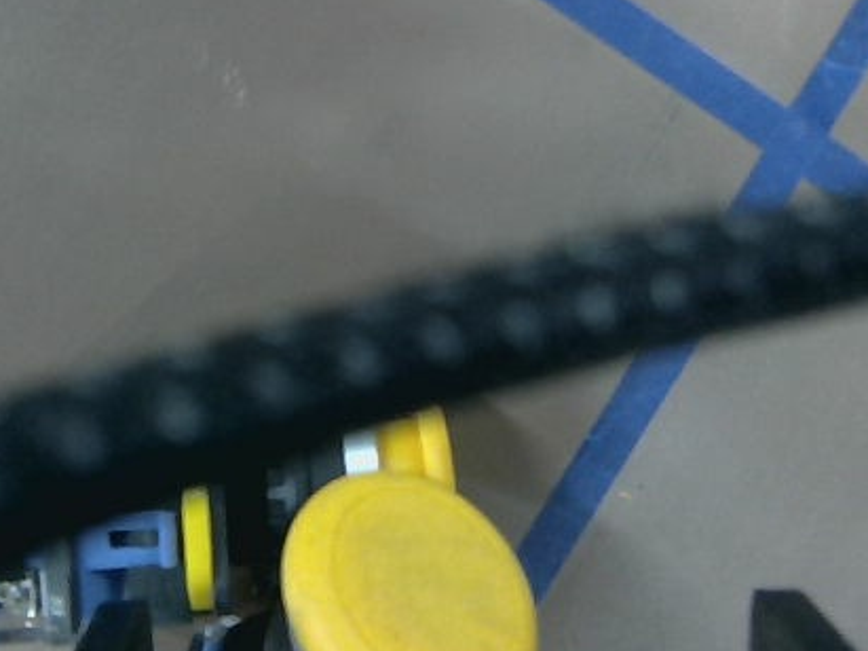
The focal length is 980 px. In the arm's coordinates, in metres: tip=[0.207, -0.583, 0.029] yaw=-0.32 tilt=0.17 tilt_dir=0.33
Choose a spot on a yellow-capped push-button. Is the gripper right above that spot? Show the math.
Yellow-capped push-button: at (406, 590)
Spot straight below the gripper: (442, 617)
Gap right in the image ≈ -0.011 m
Gap up in the image ≈ 0.014 m
Image right, in the arm's axes = (cos(yaw), sin(yaw)) = (cos(-0.32), sin(-0.32)) = (0.949, -0.315)
Image up, in the arm's axes = (-sin(yaw), cos(yaw)) = (0.315, 0.949)
Move = gap right × image right + gap up × image up = -0.011 × (0.949, -0.315) + 0.014 × (0.315, 0.949) = (-0.006, 0.017) m
Target = tip + move = (0.207, -0.583) + (-0.006, 0.017) = (0.201, -0.566) m
Distance to move = √((-0.006)² + 0.017²) = 0.018 m
Lined up (within 0.02 m)? 0.018 < 0.02, so yes
